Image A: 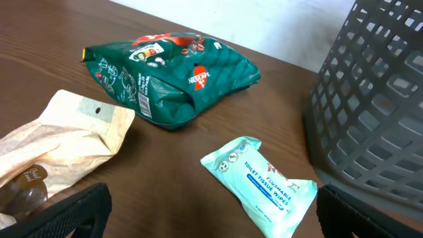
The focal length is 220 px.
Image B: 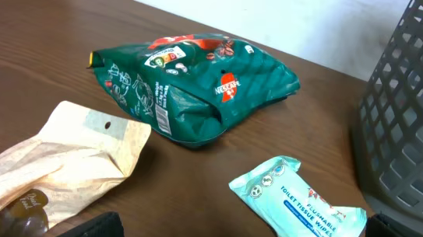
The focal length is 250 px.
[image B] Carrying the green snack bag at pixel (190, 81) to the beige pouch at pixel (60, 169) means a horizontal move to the left in the frame.
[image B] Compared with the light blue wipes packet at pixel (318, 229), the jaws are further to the left in the image.
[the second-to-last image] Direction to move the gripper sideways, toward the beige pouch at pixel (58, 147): left.
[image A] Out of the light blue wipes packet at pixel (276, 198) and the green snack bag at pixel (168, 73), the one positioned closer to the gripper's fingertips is the light blue wipes packet.
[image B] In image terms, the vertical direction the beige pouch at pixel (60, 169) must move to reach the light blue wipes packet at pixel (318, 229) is down.
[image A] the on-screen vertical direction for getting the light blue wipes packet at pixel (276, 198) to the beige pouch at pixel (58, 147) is up
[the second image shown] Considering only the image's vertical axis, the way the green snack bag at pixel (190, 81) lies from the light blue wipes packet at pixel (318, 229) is up.
